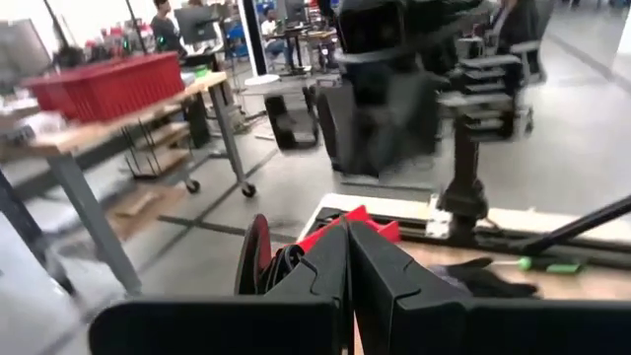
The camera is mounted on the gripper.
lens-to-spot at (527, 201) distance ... 2.11 m
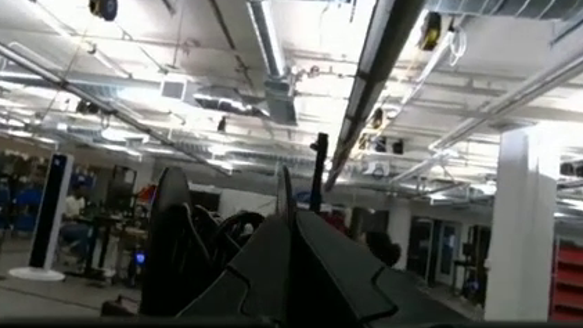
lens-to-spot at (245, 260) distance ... 0.08 m
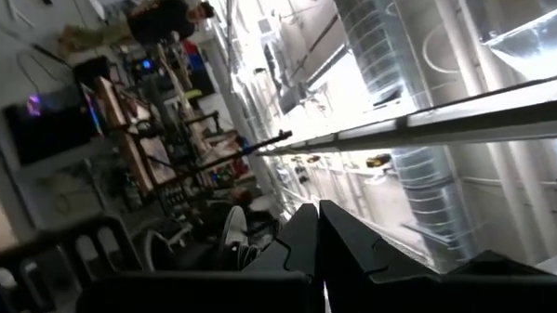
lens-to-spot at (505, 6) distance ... 1.27 m
